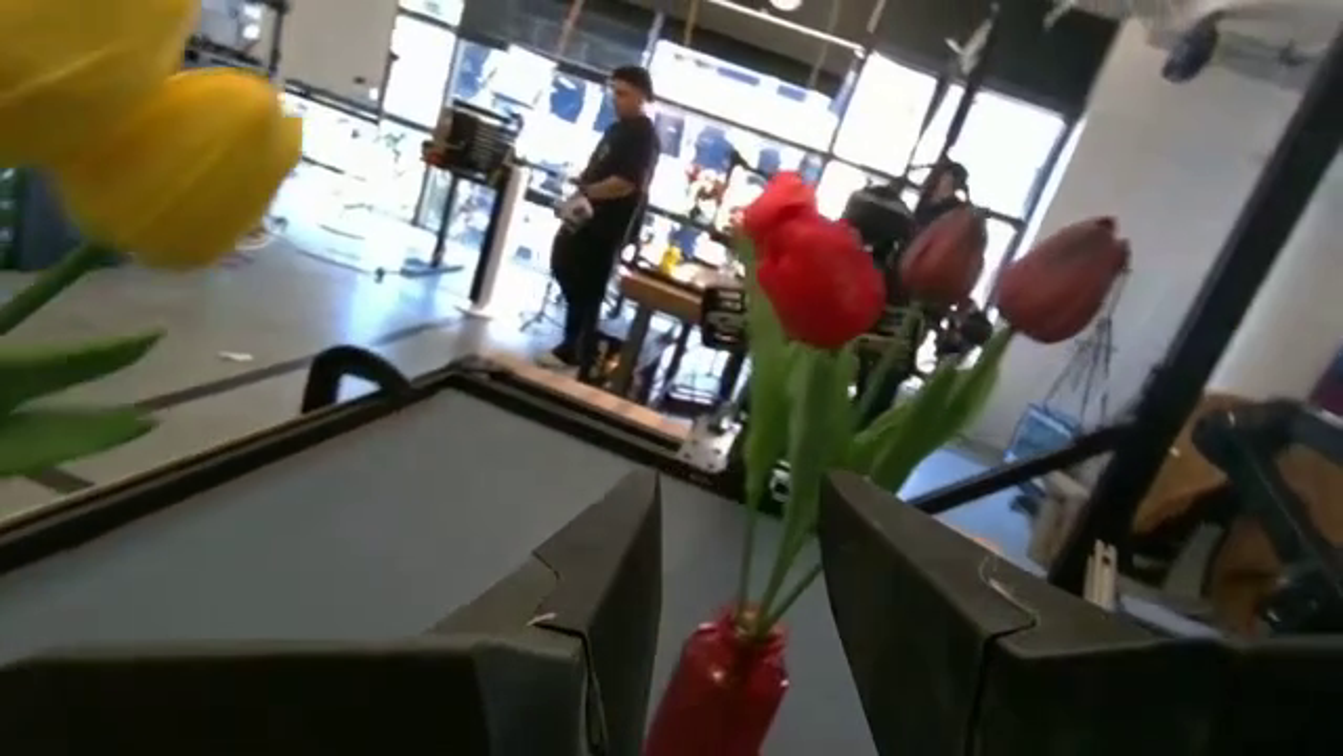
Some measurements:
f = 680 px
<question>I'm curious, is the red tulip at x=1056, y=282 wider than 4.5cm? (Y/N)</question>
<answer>N</answer>
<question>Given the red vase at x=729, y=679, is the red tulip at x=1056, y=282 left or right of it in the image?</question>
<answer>right</answer>
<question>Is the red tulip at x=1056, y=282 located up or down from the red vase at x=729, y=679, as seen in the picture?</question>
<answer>up</answer>
